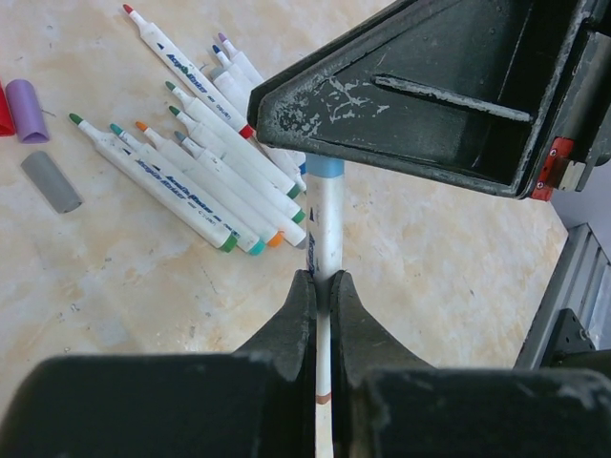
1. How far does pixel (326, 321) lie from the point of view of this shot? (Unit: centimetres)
9.8 centimetres.
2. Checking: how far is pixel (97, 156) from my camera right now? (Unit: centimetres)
23.2 centimetres.
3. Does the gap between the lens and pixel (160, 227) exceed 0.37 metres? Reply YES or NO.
NO.
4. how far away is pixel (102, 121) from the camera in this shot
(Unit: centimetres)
23.9 centimetres.
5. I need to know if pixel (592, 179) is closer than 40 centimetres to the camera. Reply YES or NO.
NO.
